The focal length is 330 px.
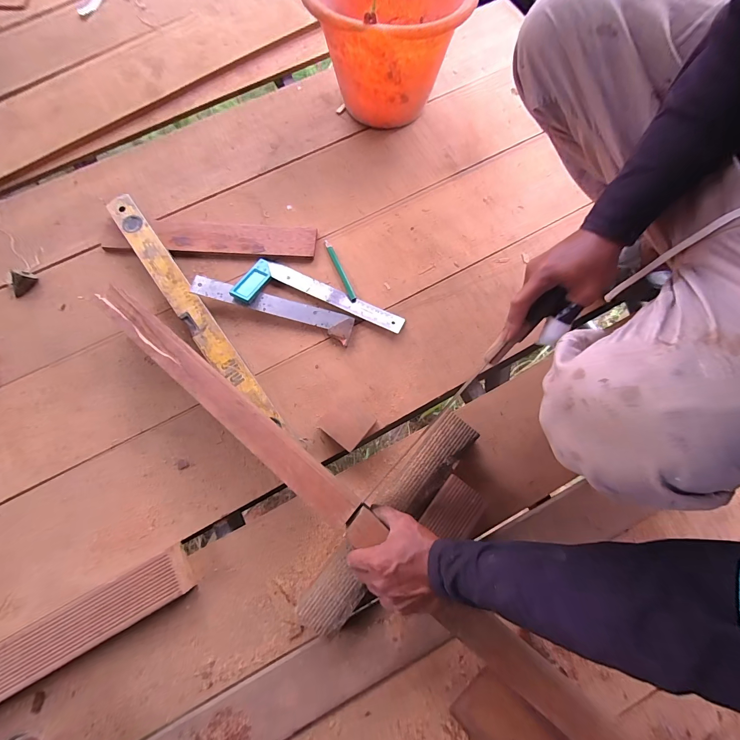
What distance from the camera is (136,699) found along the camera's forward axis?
0.48m

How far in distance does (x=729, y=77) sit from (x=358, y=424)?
0.54 metres

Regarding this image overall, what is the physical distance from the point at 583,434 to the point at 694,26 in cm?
42.3

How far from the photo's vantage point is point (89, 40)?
2.487ft

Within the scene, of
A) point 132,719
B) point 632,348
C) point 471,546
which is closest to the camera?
point 632,348

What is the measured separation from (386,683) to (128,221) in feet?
2.94

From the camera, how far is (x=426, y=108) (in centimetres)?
72.4

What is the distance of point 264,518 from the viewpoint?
54.1cm

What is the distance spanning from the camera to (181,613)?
506mm

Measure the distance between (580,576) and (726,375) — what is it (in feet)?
0.61

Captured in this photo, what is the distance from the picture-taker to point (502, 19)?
31.19 inches

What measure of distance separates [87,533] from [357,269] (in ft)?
2.12

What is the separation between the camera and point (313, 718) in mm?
472

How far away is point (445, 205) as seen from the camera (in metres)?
0.68

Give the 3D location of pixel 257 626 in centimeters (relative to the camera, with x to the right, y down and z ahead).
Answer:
(-17.1, 39.0, 50.1)

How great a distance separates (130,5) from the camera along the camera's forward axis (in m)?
0.79

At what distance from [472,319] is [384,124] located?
0.47m

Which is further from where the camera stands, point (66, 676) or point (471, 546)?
point (66, 676)

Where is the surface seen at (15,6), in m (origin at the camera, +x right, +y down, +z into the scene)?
(-0.841, -0.862, 0.780)

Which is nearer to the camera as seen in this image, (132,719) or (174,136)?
(132,719)

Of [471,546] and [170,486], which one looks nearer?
[471,546]

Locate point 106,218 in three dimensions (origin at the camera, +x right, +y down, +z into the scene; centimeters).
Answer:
(-52.2, -30.0, 65.1)

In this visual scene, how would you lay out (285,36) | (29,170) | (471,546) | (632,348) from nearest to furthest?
(632,348), (471,546), (29,170), (285,36)
